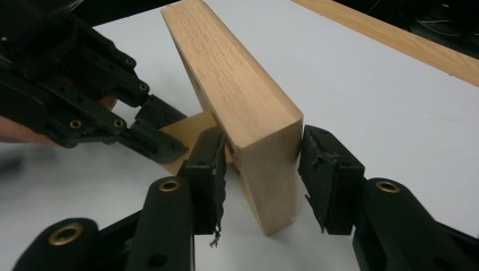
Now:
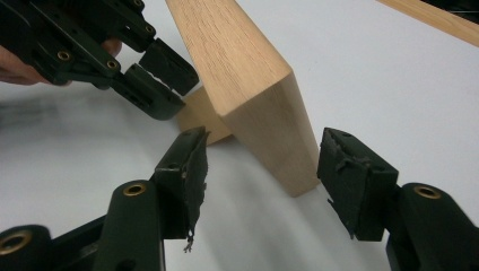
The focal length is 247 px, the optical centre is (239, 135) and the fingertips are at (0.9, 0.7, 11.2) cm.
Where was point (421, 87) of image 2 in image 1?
[390, 111]
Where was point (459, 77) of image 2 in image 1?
[422, 99]
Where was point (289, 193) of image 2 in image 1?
[265, 232]
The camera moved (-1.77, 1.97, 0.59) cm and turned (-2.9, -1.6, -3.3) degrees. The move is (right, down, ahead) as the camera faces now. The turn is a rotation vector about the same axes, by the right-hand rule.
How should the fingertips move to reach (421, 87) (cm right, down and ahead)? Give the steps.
Match in image 1: (390, 111)
Lens distortion: small
Corrected for the turn = (390, 111) rotated by (2.9, 1.6, 3.3) degrees = (402, 107)
Parallax in y = 107 - 87 = 20 px
Pixels from centre = 107 - 135 = -28 px
Depth = (focal length * move down - pixels from centre * move ahead) / parallax = (247 * 1.97 - (-28) * 0.59) / 20 = (486.59 - (-16.52)) / 20 = 503.11 / 20 = 25.2 cm
Right of the camera: about 18.9 cm
Down from the camera: about -4.9 cm
Offset = (right, down, depth) - fingertips = (18.9, -4.9, 25.2) - (0.9, 0.7, 11.2) = (18.0, -5.6, 14.0) cm
Would closing now pinch that exact spot? no
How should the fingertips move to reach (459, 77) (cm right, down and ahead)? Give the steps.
Match in image 1: (422, 99)
Lens distortion: small
Corrected for the turn = (422, 99) rotated by (2.9, 1.6, 3.3) degrees = (437, 96)
Parallax in x = 437 - 459 = -22 px
Pixels from centre = 437 - 239 = 198 px
Depth = (focal length * move right - pixels from centre * move ahead) / parallax = (247 * (-1.77) - 198 * 0.59) / (-22) = (-437.19 - 116.82) / (-22) = -554.01 / (-22) = 25.2 cm
Right of the camera: about 22.7 cm
Down from the camera: about -6.0 cm
Offset = (right, down, depth) - fingertips = (22.7, -6.0, 25.2) - (0.9, 0.7, 11.2) = (21.8, -6.7, 14.0) cm
Would closing now pinch that exact spot? no
